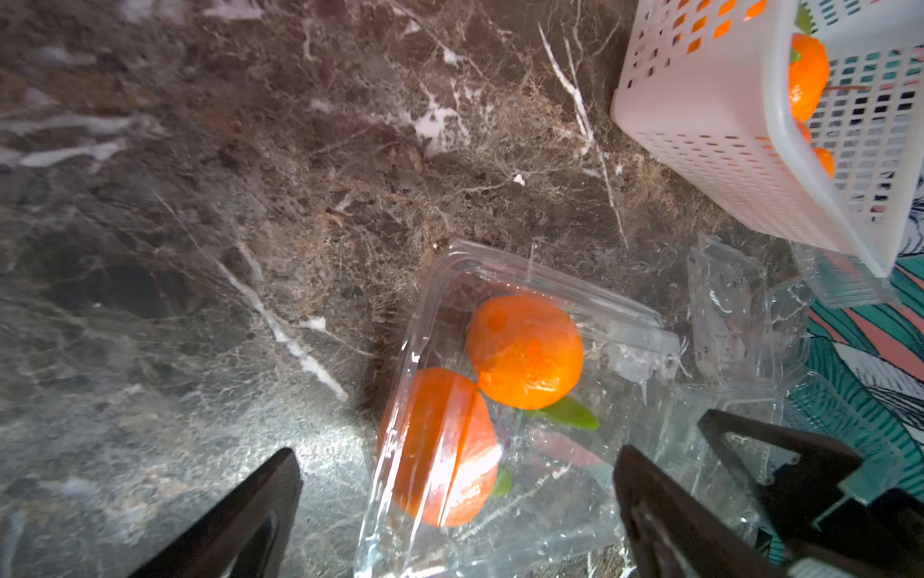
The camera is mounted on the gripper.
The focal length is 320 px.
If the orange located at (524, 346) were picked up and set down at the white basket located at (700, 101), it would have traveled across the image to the right.
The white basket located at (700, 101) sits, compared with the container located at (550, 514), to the right in the photo.
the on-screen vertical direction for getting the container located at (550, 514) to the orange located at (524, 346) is up
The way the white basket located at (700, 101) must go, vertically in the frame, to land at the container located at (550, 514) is down.
